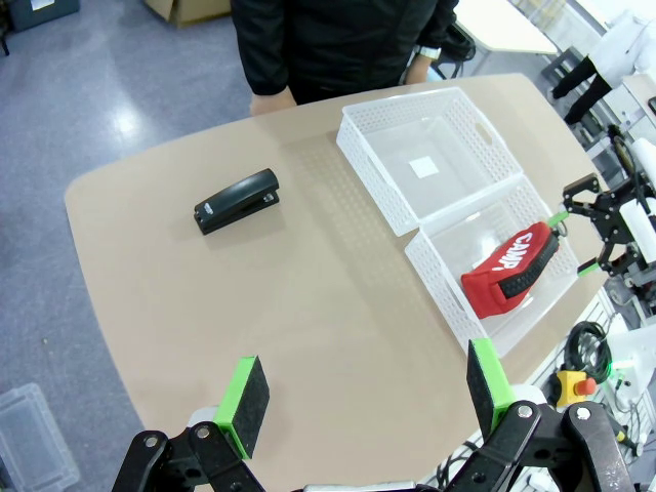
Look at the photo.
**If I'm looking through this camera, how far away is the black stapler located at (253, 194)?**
46.8 cm.

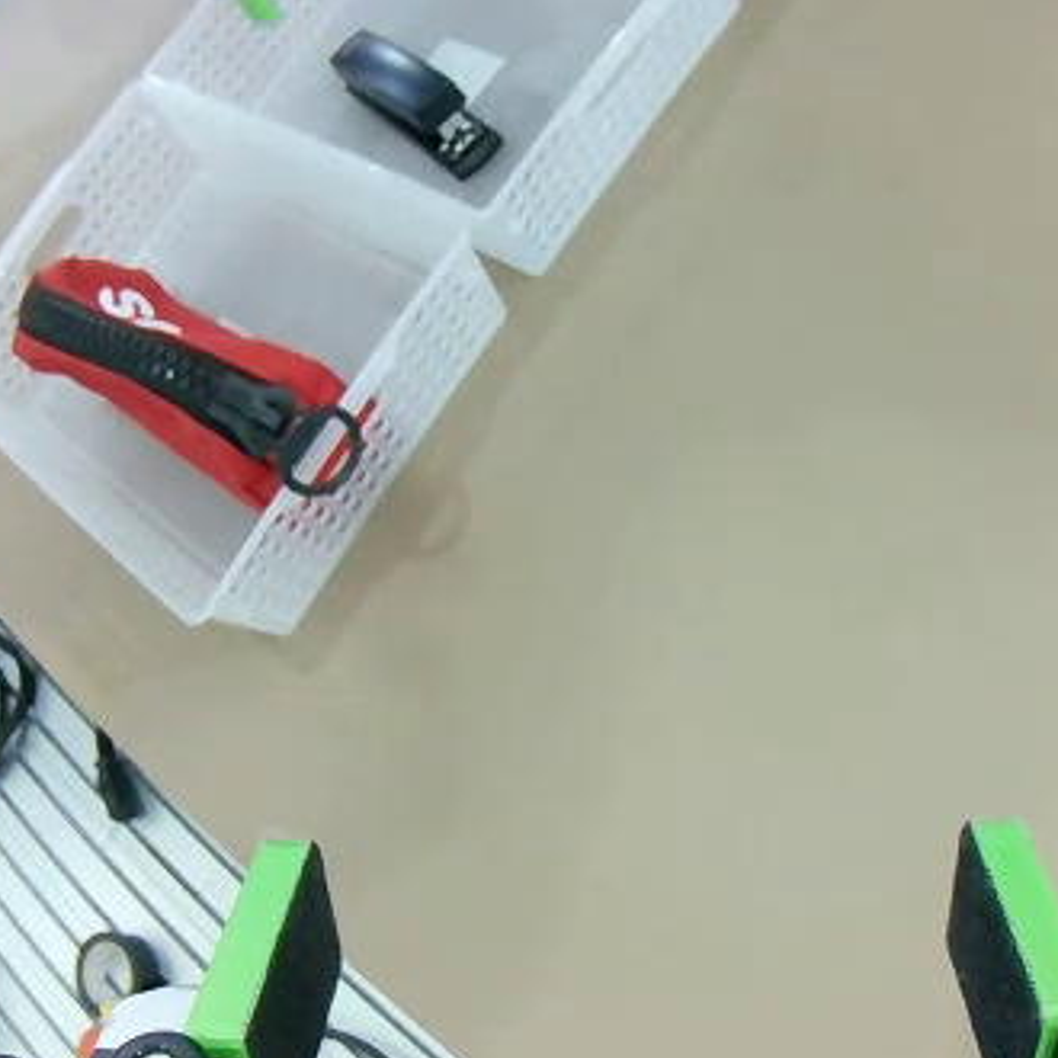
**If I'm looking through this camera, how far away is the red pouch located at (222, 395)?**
47.9 cm.

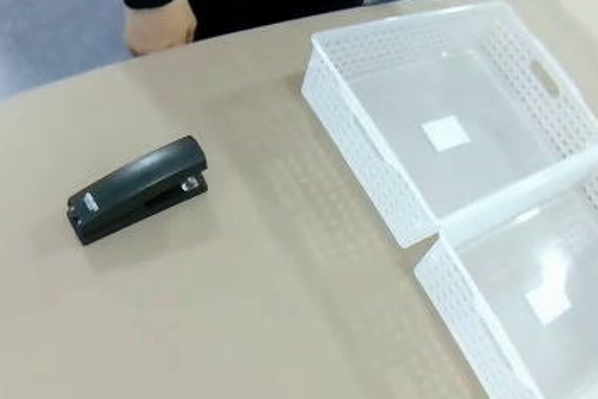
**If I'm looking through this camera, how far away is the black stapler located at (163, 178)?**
46.7 cm.

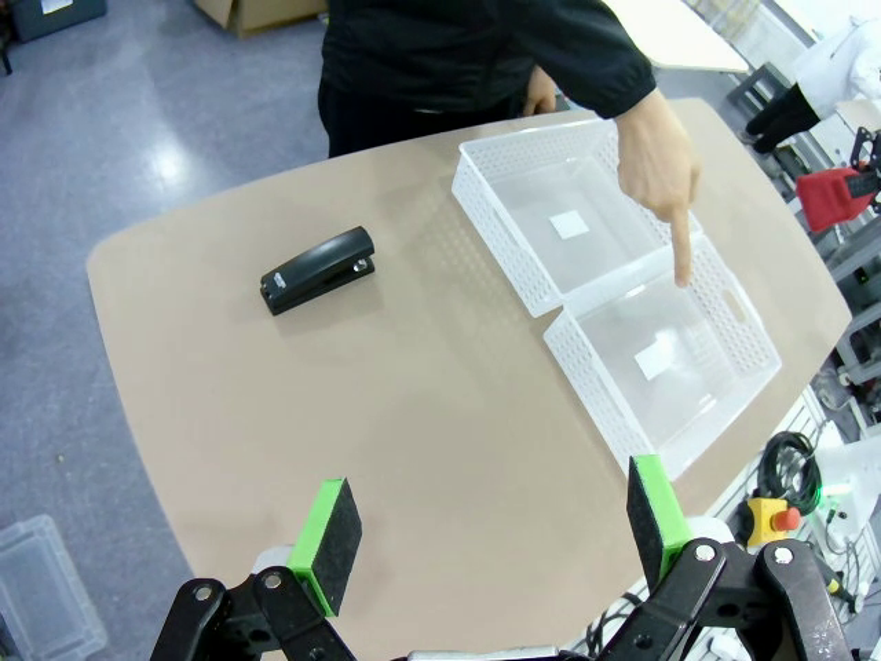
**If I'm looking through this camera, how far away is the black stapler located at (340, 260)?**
46.8 cm.

